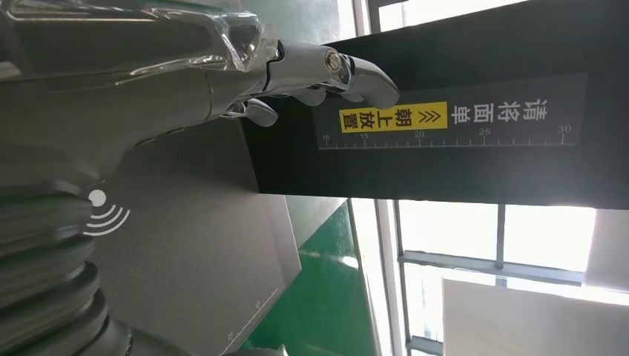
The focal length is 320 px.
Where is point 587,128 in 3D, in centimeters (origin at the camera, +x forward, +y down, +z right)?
(18.0, -2.7, 15.5)

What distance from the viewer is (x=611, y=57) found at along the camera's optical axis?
0.165 meters

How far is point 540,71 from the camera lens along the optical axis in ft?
0.592

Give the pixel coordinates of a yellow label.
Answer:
[393, 117]

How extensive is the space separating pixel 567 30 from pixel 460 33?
5.3 centimetres

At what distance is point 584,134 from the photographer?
0.182 meters

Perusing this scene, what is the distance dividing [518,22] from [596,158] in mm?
91

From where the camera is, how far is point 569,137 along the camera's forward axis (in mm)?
186

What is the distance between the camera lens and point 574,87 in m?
0.176

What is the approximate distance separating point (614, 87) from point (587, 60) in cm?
2.0

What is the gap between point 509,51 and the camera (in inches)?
7.23

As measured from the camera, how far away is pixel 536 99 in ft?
0.610

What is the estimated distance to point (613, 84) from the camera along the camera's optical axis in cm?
16.8

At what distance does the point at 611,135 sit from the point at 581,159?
0.019 metres

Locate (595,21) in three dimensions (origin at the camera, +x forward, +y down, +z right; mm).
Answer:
(163, -79, 144)
